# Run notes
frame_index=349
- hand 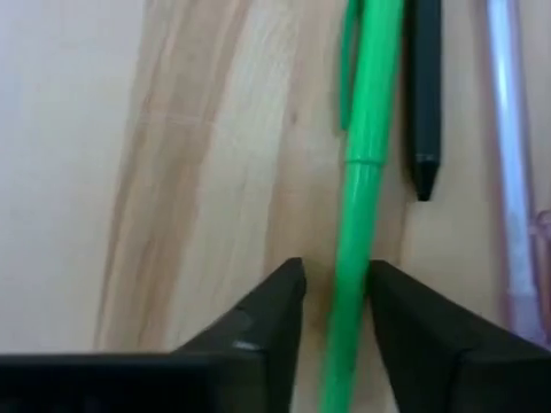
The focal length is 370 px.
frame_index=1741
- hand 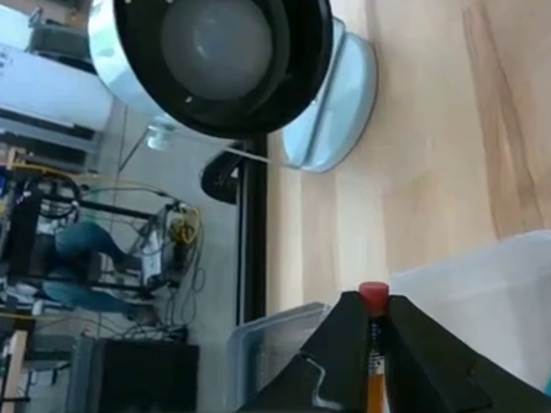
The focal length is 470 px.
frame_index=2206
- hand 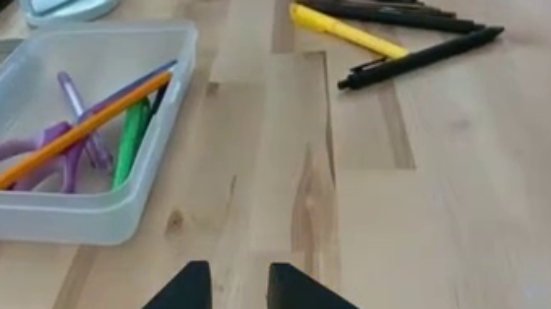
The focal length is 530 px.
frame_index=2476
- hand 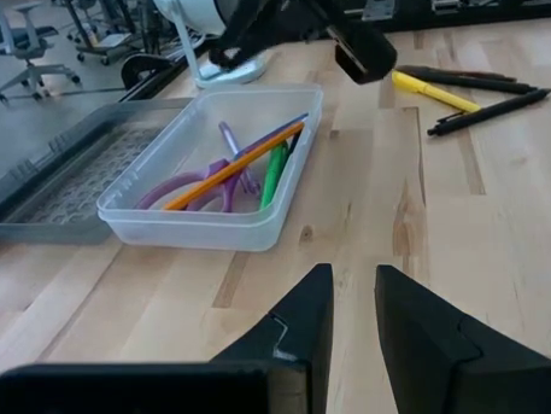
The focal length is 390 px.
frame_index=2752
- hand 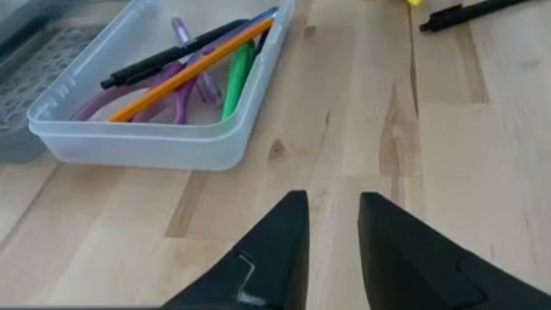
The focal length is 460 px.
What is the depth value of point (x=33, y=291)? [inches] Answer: 9.2
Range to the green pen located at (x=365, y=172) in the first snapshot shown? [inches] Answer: 3.8
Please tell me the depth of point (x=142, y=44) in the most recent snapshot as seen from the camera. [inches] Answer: 15.1
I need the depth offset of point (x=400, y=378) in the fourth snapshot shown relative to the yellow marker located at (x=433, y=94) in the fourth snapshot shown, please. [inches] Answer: -12.6
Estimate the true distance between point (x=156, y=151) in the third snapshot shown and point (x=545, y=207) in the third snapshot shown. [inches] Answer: 7.8
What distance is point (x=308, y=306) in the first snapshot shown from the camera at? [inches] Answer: 4.1
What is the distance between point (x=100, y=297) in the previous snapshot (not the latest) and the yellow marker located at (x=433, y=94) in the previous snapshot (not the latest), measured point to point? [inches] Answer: 14.1
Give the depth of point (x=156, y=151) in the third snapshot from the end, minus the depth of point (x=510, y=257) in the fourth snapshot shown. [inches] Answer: 2.7
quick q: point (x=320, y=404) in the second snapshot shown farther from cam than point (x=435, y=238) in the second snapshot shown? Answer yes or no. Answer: No
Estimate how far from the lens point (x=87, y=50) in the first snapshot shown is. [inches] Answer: 4.0
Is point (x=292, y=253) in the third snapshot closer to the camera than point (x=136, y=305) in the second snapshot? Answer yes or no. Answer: Yes
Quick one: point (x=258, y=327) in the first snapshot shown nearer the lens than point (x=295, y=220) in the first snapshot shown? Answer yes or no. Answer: Yes
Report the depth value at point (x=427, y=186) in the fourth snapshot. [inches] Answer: 11.6
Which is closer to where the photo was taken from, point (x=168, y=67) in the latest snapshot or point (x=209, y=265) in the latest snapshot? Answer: point (x=209, y=265) in the latest snapshot
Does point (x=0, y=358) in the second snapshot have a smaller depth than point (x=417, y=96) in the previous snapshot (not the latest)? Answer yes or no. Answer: No
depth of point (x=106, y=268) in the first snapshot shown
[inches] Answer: 4.1
